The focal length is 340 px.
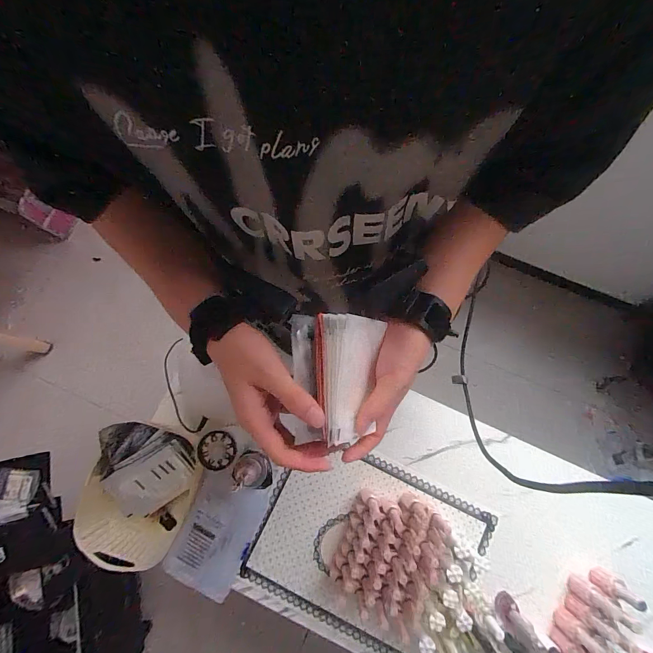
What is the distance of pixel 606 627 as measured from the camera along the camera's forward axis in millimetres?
524

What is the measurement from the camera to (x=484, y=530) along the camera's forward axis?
1.965 ft

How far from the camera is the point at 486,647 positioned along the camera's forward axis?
1.711 feet

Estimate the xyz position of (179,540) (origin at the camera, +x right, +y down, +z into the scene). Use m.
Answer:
(-0.232, 0.339, 0.534)

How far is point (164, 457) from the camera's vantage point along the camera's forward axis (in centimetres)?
57.7

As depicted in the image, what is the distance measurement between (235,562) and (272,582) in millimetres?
96

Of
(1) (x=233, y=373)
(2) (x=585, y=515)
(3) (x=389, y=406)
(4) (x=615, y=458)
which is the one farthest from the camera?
(2) (x=585, y=515)

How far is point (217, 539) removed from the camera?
0.544 m

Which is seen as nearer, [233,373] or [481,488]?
[233,373]

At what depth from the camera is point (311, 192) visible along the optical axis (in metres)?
0.251

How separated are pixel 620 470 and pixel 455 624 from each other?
34.4 centimetres

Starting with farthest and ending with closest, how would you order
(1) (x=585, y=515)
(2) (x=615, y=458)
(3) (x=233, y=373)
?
(1) (x=585, y=515) > (2) (x=615, y=458) > (3) (x=233, y=373)

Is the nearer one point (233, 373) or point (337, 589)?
point (233, 373)

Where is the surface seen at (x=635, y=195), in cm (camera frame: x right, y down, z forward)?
(61.0, -25.9, 66.6)

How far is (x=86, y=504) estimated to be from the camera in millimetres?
530

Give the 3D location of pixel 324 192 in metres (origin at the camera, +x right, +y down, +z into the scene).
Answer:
(-0.001, -0.101, 0.253)

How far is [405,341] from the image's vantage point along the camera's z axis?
0.315 meters

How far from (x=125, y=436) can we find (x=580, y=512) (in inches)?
31.79

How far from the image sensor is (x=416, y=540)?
0.538m

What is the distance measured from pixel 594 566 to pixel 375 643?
400 mm

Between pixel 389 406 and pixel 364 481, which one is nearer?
pixel 389 406

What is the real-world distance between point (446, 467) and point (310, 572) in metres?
0.303

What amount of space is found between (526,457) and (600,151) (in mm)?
516
